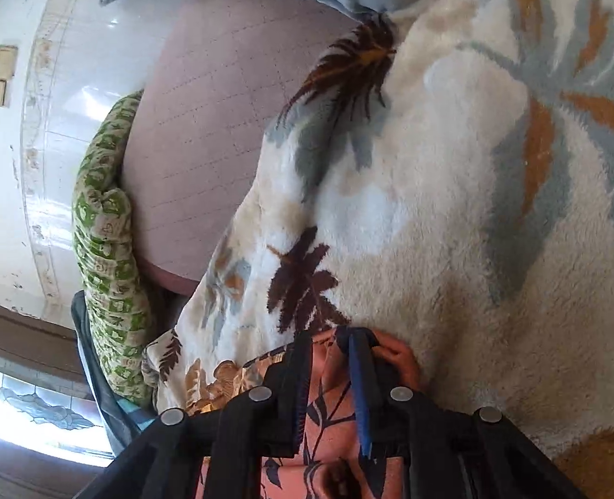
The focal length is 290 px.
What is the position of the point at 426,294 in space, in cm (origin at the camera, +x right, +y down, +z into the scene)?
(4.2, 1.6, 9.5)

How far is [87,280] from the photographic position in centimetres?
37.1

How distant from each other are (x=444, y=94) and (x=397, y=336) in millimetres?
103

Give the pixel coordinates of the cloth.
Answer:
[324, 461]

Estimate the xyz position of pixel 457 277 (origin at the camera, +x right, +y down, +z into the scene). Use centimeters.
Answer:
(4.9, 0.9, 8.5)

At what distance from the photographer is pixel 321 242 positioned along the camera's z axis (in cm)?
16.0

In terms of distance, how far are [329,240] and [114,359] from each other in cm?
56.4

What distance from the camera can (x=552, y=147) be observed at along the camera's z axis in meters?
0.068

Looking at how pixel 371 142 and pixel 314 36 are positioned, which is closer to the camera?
pixel 371 142

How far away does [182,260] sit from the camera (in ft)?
1.376

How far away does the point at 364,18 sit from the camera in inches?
6.15

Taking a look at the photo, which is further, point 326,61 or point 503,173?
point 326,61

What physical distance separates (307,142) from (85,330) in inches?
29.86

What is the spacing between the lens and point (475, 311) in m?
0.080

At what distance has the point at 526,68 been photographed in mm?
72

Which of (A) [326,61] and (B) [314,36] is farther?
(B) [314,36]

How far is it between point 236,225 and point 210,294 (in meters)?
0.116

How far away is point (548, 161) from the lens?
2.74 inches
